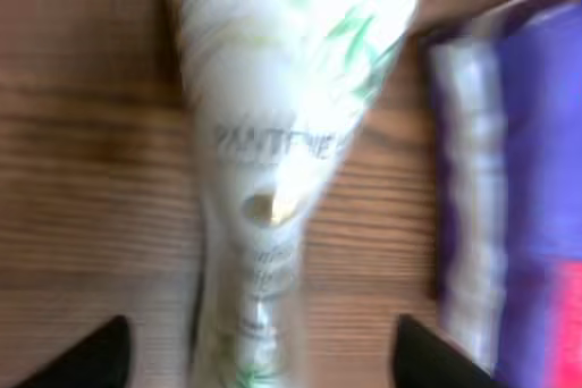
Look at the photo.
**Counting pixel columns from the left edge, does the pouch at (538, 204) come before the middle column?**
No

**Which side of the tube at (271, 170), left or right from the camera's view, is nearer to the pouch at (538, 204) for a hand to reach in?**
Right

